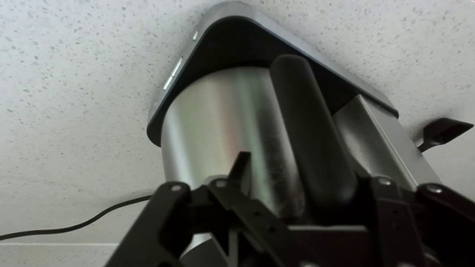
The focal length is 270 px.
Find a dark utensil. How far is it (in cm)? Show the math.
Position in the image: (441, 131)
Edge pixels: (439, 118), (447, 142)
Apparent span = sqrt((447 - 439)**2 + (142 - 118)**2) = 25 px
Actual span ~ 3.7 cm
Depth = focal length * actual span / apparent span = 270 * 3.7 / 25 = 40.0 cm
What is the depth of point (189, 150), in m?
0.205
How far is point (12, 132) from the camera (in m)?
0.306
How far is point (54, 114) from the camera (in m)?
0.295
